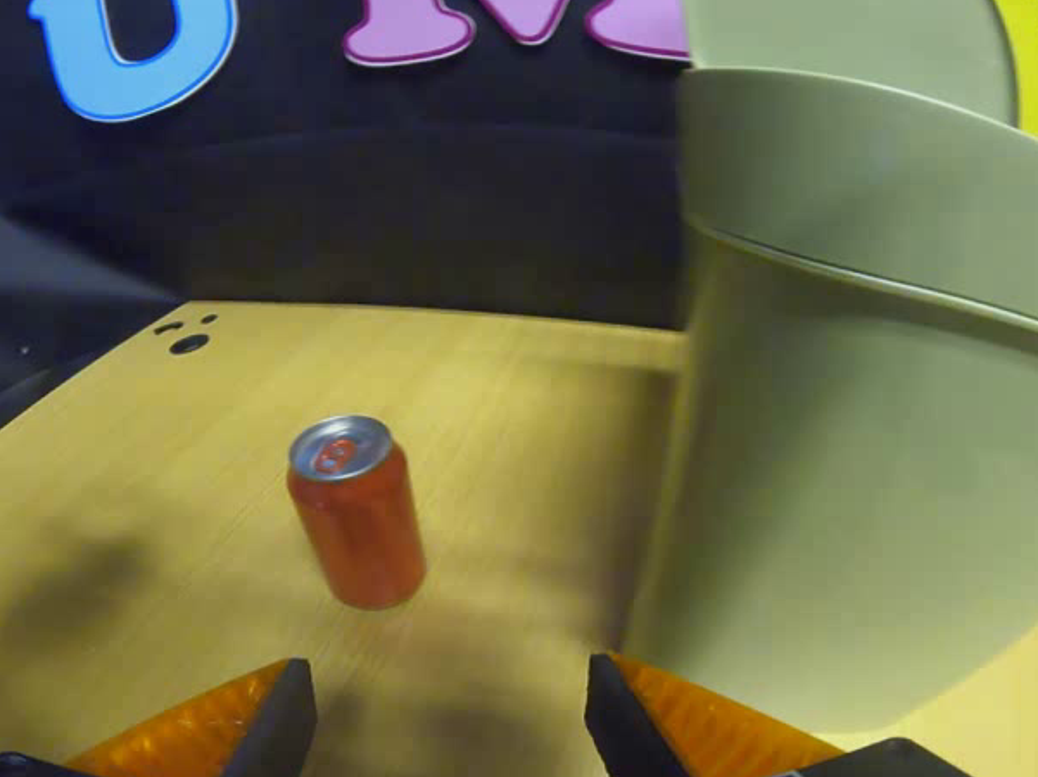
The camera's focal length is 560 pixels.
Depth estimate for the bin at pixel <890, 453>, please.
About 0.10 m.
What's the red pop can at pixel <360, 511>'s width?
About 0.06 m.
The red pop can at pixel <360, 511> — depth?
About 0.26 m.
